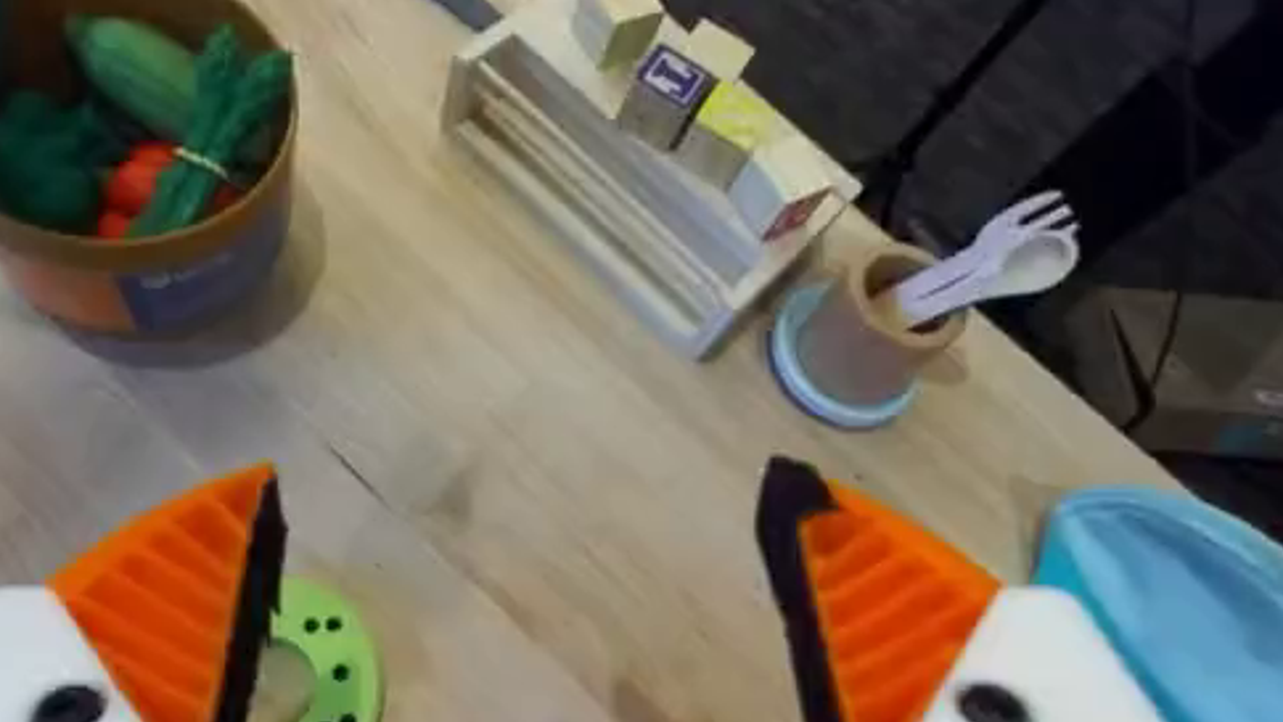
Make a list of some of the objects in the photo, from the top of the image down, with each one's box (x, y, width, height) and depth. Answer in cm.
1. toy cucumber: [66, 16, 130, 127]; 38.9 cm
2. small wooden block: [685, 19, 69, 63]; 45.6 cm
3. green toy vegetable: [132, 26, 162, 209]; 36.7 cm
4. small wooden block: [616, 45, 98, 106]; 44.0 cm
5. small wooden block: [677, 82, 109, 108]; 44.1 cm
6. small wooden block: [730, 132, 103, 109]; 43.2 cm
7. white plastic fork: [894, 190, 183, 117]; 42.2 cm
8. white plastic spoon: [899, 230, 180, 98]; 41.7 cm
9. wooden cup: [794, 246, 174, 161]; 44.9 cm

